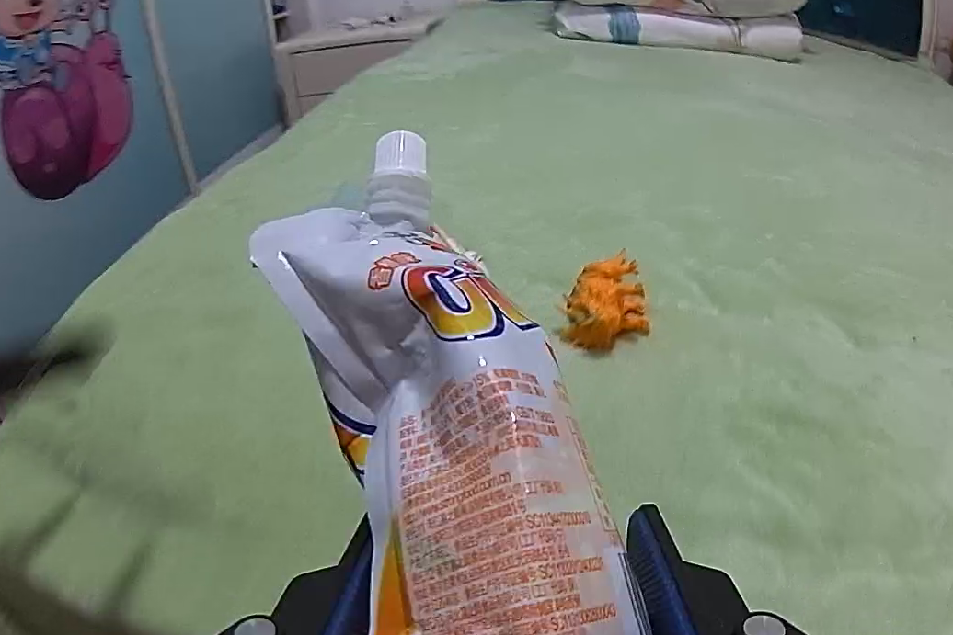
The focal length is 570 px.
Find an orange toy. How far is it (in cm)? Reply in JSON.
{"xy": [607, 311], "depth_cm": 33.0}
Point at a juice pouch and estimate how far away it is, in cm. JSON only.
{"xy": [479, 502], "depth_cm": 9.3}
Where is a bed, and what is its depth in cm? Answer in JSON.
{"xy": [875, 318], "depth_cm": 35.6}
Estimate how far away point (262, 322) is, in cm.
35.9
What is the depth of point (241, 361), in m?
0.331
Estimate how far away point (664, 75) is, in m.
0.931
